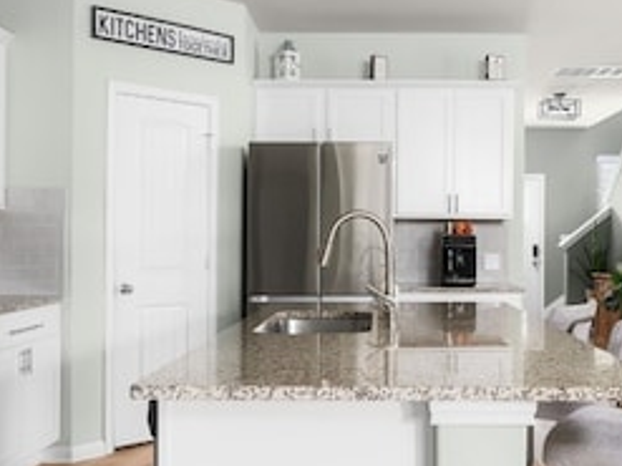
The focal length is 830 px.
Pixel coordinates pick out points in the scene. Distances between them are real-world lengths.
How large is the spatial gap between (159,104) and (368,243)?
1.45m

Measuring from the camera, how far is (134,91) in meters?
4.67

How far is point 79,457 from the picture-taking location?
14.4 ft

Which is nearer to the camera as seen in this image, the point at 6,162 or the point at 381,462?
the point at 381,462

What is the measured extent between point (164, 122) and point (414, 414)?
3.42m

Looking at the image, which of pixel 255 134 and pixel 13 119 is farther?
pixel 255 134

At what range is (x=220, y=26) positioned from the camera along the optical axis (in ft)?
16.8

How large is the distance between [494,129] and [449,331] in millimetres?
3152

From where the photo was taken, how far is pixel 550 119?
910 centimetres

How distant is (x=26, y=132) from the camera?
14.8ft

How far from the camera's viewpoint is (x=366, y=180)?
4999 mm

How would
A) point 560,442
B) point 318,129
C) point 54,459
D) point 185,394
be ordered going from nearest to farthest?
point 185,394, point 560,442, point 54,459, point 318,129

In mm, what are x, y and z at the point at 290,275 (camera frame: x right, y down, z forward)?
(-109, 262, 4957)

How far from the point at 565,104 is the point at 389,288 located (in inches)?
237

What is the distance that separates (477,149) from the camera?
543cm

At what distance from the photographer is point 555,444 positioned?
210 centimetres

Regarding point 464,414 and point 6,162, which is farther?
point 6,162

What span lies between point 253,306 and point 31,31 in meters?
1.90

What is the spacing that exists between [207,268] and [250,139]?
981 millimetres

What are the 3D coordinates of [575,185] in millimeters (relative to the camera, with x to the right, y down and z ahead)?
(3372, -600, 10348)

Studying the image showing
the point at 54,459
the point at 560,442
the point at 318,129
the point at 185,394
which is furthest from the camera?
the point at 318,129

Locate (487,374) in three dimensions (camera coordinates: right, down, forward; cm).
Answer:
(36, 29, 167)

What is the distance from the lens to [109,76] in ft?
15.0
